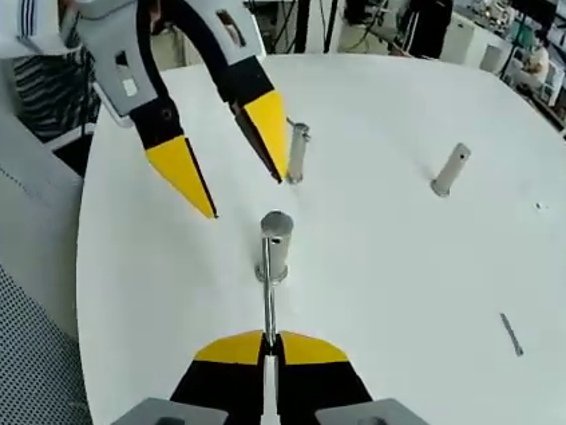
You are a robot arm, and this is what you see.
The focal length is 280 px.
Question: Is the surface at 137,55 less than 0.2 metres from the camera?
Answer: yes

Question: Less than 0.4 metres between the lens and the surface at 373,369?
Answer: yes

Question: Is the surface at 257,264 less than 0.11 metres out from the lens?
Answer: no

